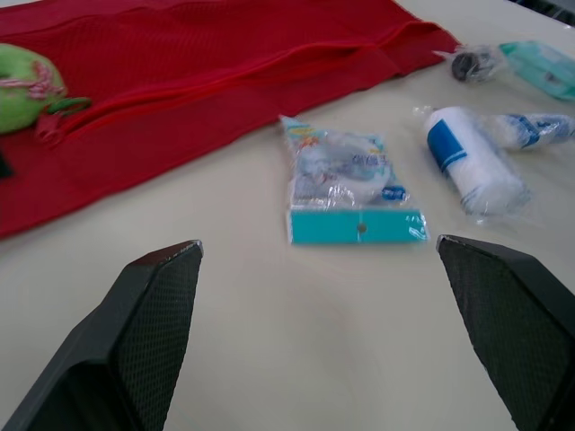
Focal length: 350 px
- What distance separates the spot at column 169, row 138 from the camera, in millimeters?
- 195 mm.
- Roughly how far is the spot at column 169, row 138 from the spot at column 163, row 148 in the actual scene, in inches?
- 0.3 in.
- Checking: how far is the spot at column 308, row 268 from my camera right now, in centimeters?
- 16.6 cm.
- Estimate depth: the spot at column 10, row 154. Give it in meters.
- 0.169 m.
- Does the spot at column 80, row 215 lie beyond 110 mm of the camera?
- Yes.
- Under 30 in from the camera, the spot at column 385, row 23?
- Yes.
